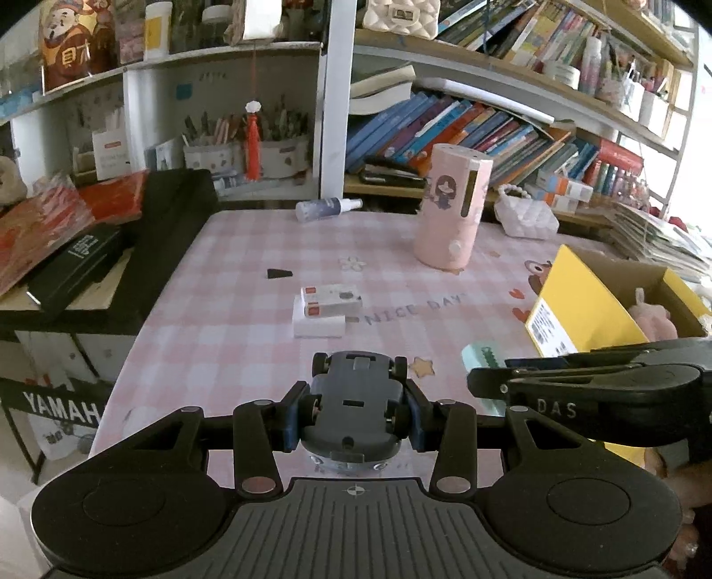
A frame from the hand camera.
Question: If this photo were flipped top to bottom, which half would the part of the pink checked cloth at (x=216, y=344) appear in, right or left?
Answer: Left.

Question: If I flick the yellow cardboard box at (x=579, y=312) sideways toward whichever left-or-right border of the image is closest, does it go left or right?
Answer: Right.

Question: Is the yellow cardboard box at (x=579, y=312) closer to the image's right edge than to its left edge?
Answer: Yes.

